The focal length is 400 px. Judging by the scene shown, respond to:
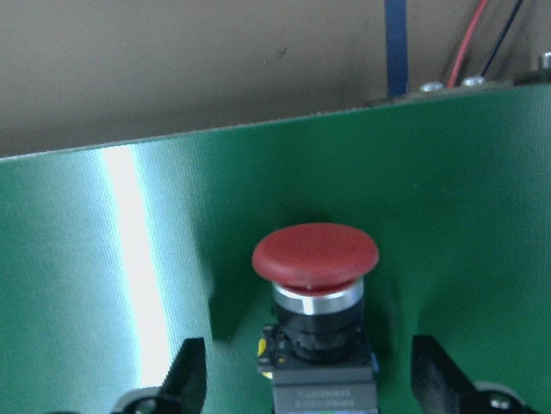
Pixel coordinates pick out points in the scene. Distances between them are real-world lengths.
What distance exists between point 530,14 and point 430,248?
5.19 inches

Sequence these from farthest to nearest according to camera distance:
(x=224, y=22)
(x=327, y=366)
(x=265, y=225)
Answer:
(x=224, y=22) > (x=265, y=225) > (x=327, y=366)

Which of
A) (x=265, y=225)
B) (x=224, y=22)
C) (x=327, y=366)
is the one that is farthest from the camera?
(x=224, y=22)

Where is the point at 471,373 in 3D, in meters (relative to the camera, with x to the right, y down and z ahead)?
(0.076, 0.065, 0.156)

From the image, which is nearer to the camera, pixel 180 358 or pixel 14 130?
pixel 180 358

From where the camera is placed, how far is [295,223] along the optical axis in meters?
0.146

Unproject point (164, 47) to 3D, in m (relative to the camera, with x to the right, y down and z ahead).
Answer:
(-0.056, -0.079, 0.198)

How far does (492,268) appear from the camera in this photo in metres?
0.148

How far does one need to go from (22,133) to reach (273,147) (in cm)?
15.1

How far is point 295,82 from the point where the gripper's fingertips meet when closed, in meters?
0.126

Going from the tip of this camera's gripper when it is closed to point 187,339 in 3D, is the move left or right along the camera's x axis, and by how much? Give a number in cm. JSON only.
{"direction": "left", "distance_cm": 4.5}

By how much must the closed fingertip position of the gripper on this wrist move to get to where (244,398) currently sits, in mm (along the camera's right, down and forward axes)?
(-25, 20, 2)

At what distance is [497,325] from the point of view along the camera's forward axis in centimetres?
15.2

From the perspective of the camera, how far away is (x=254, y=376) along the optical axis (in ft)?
0.526

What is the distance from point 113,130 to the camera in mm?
208

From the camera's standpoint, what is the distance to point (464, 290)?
0.491 ft

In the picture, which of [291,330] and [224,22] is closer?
[291,330]

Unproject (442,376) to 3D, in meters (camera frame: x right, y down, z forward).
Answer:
(0.050, 0.051, 0.120)

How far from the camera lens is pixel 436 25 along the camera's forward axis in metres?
0.192

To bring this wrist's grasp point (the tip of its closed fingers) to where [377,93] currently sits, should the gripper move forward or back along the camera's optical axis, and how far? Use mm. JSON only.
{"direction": "forward", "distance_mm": 39}

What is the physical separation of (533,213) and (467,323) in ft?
0.155

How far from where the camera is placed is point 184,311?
15.5 centimetres

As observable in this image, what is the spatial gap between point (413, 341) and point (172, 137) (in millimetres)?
113

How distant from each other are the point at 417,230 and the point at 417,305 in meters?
0.030

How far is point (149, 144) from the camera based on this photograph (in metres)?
0.140

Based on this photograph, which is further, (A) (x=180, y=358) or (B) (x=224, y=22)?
(B) (x=224, y=22)

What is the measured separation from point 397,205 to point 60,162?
0.122 metres
